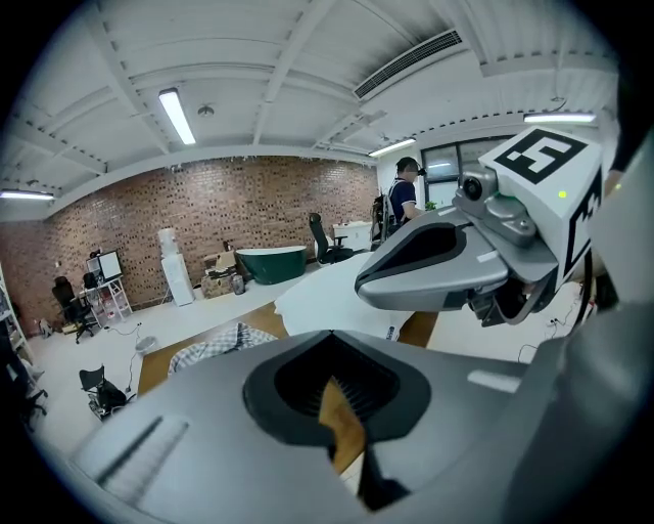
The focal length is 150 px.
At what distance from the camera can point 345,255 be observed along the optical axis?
8.242ft

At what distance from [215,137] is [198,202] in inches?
50.76

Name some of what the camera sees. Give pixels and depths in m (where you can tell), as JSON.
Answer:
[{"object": "pillowcase", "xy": [208, 351]}, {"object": "green tub", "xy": [271, 263], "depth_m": 2.552}]

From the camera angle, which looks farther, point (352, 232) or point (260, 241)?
point (352, 232)

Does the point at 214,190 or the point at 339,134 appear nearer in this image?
the point at 214,190

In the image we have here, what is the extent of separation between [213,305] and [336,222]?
328.7 cm

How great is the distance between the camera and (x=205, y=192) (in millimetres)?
2233

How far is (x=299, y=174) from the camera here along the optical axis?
329.0cm

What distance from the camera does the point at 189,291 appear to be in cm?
197.8

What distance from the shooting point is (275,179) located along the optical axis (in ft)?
9.782

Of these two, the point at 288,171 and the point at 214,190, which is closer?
the point at 214,190

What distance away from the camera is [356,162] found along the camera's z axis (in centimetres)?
415.0

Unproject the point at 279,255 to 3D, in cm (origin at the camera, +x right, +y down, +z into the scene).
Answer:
(-88.9, -2.8, 259.8)

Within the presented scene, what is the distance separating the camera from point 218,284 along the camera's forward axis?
2.237m

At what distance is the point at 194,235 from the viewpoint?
87.08 inches

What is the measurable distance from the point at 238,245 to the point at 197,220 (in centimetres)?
87.6

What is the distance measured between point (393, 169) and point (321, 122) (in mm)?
2756

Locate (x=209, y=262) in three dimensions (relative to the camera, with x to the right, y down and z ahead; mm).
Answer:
(-1999, 92, 2188)
